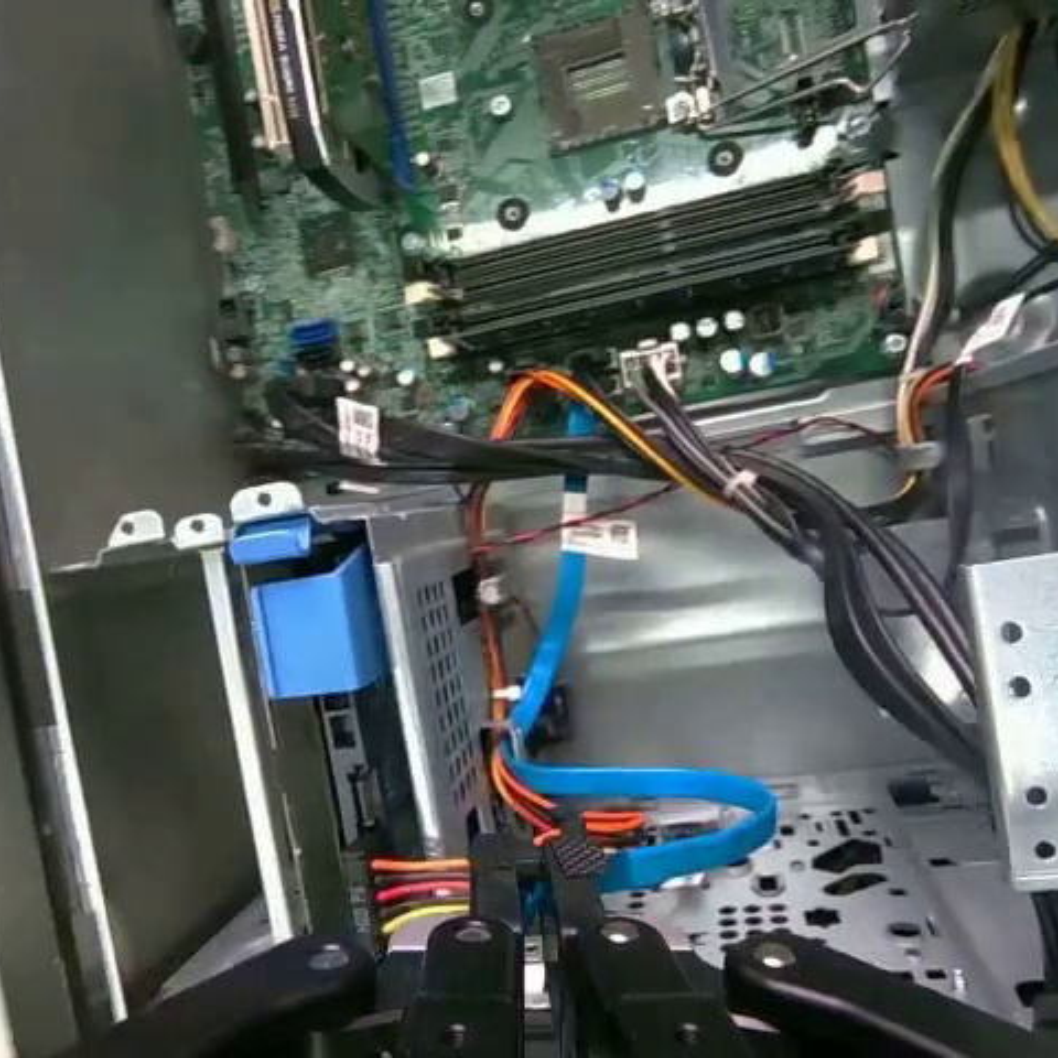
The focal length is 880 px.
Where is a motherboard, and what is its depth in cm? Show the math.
Location: (468, 192)
Endpoints: (212, 217), (889, 217)
Size in the image = 889 - 212 = 677 px
True size ≈ 23.7 cm
Depth = focal length * true size / size in the image = 880 * 23.7 / 677 = 30.8 cm
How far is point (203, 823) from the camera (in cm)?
25.0
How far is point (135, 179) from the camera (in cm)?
27.3
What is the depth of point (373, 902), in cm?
18.9
